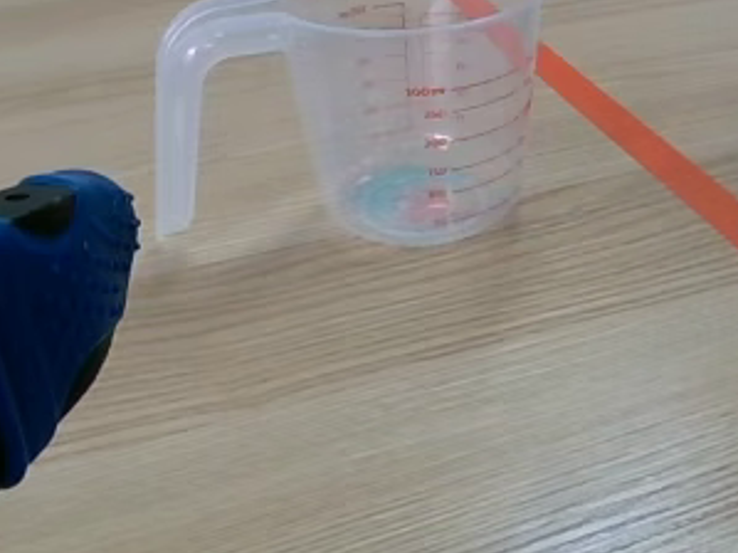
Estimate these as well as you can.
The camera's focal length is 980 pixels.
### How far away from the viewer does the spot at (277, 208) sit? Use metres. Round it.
0.37

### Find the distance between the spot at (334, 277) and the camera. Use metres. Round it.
0.33

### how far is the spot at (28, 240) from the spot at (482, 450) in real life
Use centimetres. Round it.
18

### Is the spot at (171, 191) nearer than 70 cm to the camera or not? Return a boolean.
true

